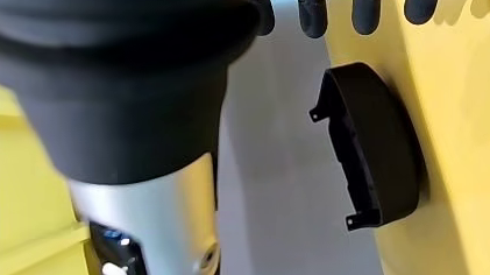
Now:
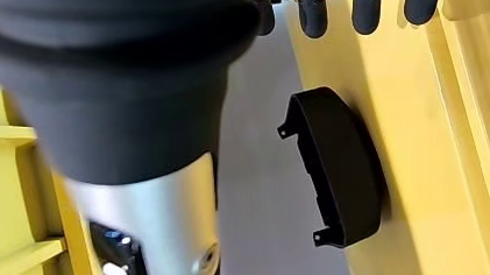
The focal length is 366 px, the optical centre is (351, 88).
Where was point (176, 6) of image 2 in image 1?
on the gripper
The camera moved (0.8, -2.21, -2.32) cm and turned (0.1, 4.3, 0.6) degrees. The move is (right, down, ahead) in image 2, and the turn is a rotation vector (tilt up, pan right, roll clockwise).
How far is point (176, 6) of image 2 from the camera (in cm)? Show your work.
Match in image 1: it moves with the camera, so can't triangulate
Depth by eye ≈ 5.0 cm
